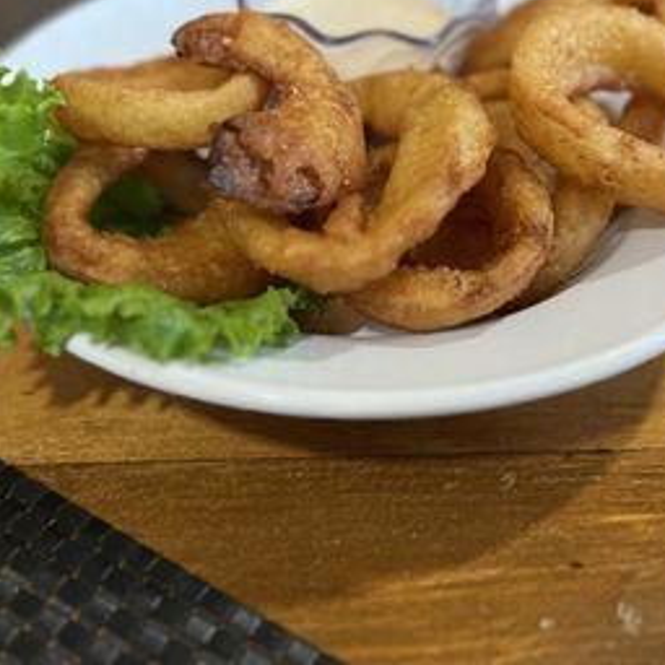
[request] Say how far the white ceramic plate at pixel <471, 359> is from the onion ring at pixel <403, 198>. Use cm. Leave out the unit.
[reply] 5.0
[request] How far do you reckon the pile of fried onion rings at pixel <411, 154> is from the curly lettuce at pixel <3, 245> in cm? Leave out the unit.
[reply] 11.7
